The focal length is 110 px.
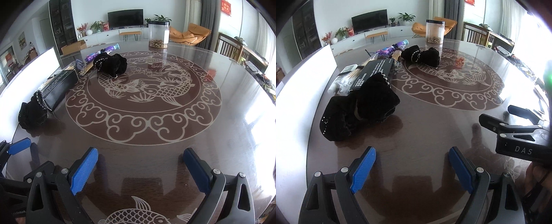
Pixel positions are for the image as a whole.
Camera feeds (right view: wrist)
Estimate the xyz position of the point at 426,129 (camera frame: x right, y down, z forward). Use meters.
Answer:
(0.019, 0.013, 0.141)

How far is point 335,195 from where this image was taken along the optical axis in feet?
0.27

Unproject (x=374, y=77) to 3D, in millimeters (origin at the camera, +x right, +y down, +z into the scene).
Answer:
(-41, -47, 107)

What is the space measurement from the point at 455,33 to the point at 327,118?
3079mm

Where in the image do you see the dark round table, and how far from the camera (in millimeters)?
[431, 131], 140 millimeters

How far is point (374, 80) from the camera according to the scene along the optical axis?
108 millimetres

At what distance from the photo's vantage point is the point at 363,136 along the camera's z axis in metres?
0.14

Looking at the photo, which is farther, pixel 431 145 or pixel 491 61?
pixel 491 61

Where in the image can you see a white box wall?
(302, 86)

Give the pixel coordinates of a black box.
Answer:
[372, 72]

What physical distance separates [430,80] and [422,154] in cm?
15.2

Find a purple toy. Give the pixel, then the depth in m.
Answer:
[388, 50], 0.263 m

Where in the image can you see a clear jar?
(435,31)

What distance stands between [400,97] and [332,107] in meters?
0.11

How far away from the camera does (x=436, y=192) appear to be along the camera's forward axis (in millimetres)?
95

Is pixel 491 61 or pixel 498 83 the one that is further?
pixel 491 61

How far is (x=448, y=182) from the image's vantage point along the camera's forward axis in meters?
0.10

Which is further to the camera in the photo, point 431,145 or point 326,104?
point 326,104

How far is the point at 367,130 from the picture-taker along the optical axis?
0.14 m

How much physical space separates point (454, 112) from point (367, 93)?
12.8cm

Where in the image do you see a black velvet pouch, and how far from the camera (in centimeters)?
(358, 110), 11.5 centimeters

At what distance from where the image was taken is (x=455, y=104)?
0.548 ft

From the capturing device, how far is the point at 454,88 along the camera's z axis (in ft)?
0.63
